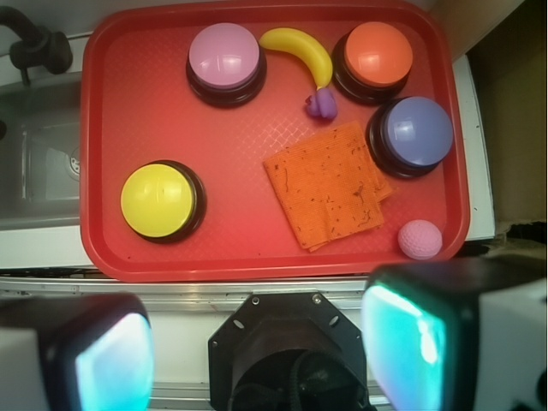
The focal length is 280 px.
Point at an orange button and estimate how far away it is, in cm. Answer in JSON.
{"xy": [372, 58], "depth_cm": 27.9}
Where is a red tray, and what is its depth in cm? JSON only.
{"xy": [137, 120], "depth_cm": 30.9}
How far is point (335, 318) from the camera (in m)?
0.271
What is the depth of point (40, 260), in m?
0.308
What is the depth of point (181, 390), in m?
0.295
